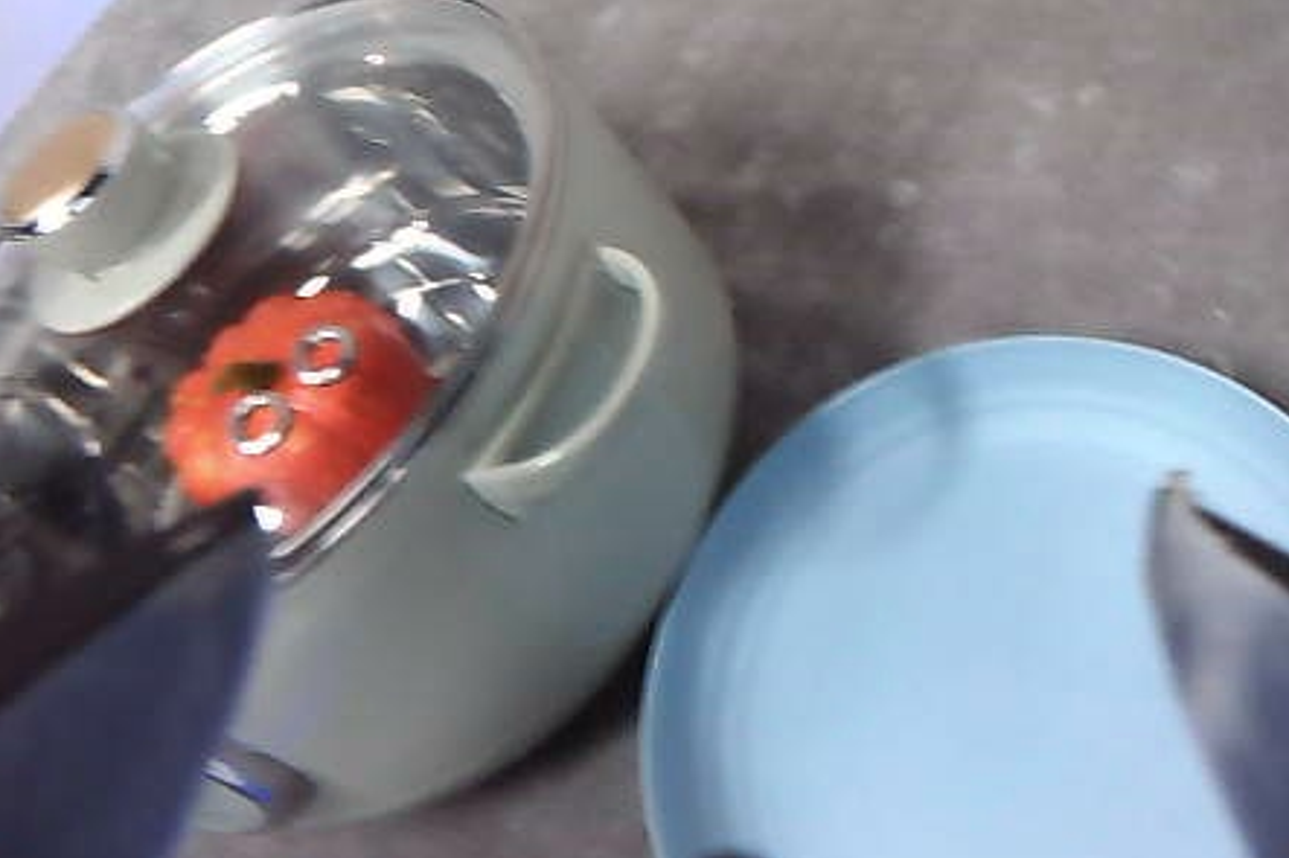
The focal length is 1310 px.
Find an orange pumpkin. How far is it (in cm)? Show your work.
Position in the image: (304, 388)
Endpoints: (191, 497), (385, 312)
Apparent size = √((385 − 191)² + (497 − 312)²) = 268 px
Actual size ≈ 8.0 cm
Depth = focal length × actual size / apparent size = 1310 × 8.0 / 268 = 39.1 cm
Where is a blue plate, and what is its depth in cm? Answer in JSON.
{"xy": [912, 708], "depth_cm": 36.3}
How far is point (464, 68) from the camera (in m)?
0.422
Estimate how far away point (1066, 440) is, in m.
0.383
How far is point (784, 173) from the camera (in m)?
0.506
